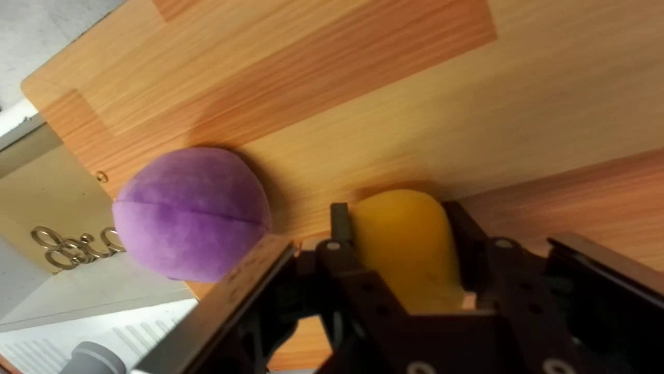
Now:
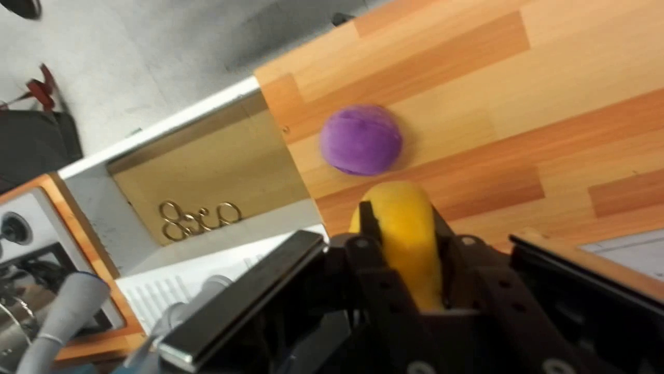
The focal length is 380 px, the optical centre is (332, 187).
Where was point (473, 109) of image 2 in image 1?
[387, 153]
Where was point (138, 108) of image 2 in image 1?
hidden
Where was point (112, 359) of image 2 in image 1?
out of view
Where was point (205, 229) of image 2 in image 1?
[96, 257]
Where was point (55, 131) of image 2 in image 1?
out of view
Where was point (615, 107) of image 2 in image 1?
[654, 157]
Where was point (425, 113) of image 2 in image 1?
[307, 157]
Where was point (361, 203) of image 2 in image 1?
moved
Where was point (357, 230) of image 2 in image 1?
moved
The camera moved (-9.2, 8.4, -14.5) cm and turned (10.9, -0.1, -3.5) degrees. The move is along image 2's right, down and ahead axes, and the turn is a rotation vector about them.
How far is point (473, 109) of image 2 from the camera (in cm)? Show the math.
Same point in image 1: (387, 153)
Lens distortion: small
Corrected for the turn = (387, 153) rotated by (-10.9, 0.1, 3.5) degrees = (388, 229)
Parallax in y = 229 - 109 = 120 px
Pixels from centre = 229 - 187 = 42 px
Depth = (focal length * move down - pixels from centre * move ahead) / parallax = (380 * 8.4 - 42 * (-14.5)) / 120 = (3192 - (-609)) / 120 = 3801 / 120 = 31.7 cm
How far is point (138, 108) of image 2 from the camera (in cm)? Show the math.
Same point in image 1: hidden, so can't triangulate
Depth by eye ~ 109.8 cm
